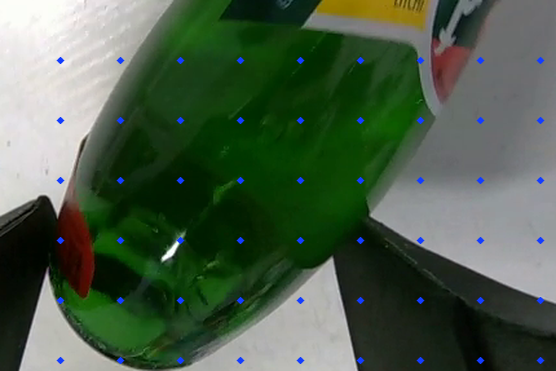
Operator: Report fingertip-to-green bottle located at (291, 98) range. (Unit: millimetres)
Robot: ~68 millimetres
